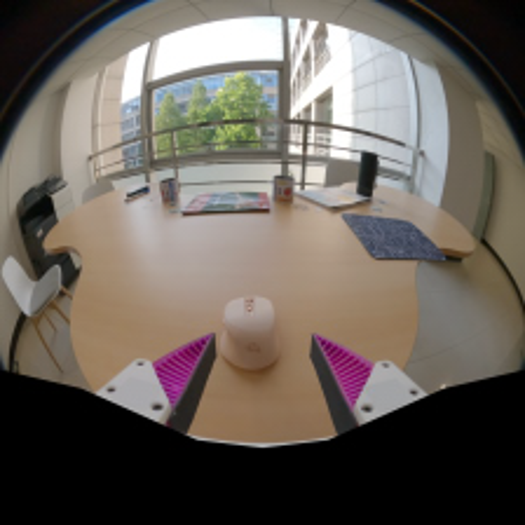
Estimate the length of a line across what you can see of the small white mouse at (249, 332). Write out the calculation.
Actual span ≈ 5.6 cm
Endpoints: (223, 332), (273, 332)
Apparent span = 273 − 223 = 50 px
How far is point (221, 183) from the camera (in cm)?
197.8
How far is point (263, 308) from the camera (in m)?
0.25
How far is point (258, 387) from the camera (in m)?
0.20
